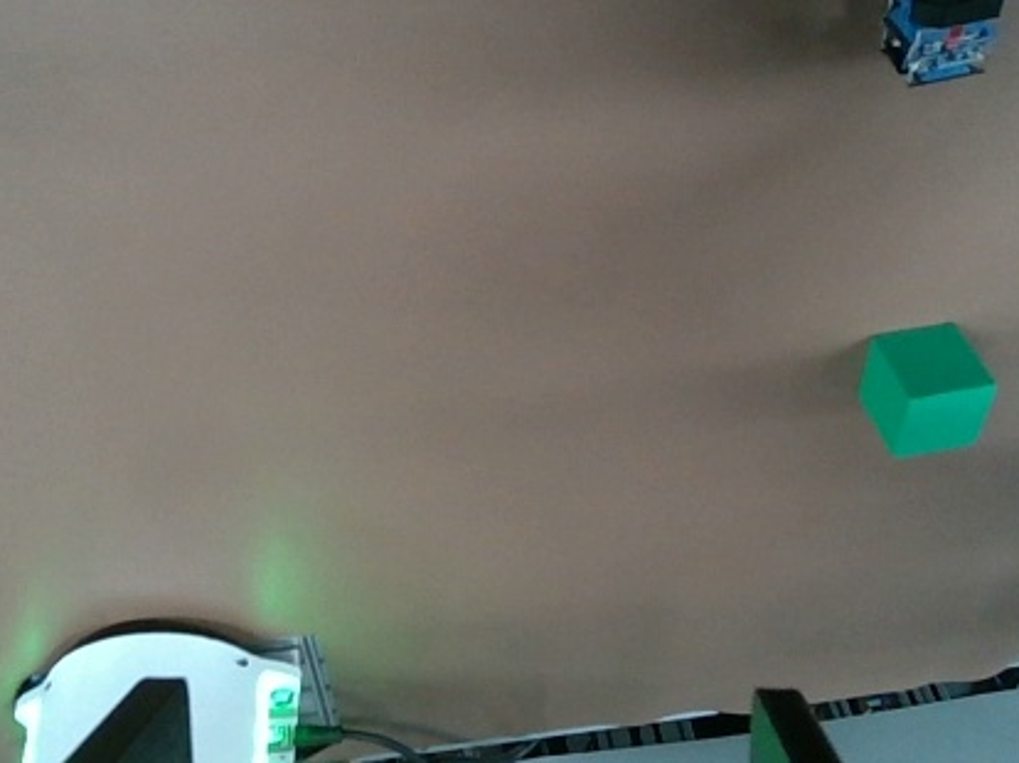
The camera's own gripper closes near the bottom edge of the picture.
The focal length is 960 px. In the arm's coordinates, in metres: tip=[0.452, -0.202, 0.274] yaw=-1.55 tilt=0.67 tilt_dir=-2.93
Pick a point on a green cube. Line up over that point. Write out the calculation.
Green cube: at (926, 395)
Spot straight below the gripper: (392, 52)
Offset right in the picture: about 0.256 m
Offset up in the picture: about -0.191 m
Picture right, in the arm's axes = (cos(yaw), sin(yaw)) = (cos(-1.55), sin(-1.55)) = (0.021, -1.000)
Picture up, in the arm's axes = (-sin(yaw), cos(yaw)) = (1.000, 0.021)
Move = offset right * picture right + offset up * picture up = 0.256 * (0.021, -1.000) + (-0.191) * (1.000, 0.021) = (-0.186, -0.260) m
Goal = tip + move = (0.452, -0.202) + (-0.186, -0.260) = (0.266, -0.462) m
Length of the move = sqrt((-0.186)^2 + (-0.260)^2) = 0.320 m
Lined up to begin with (within 0.02 m)? 0.320 >= 0.02, so no
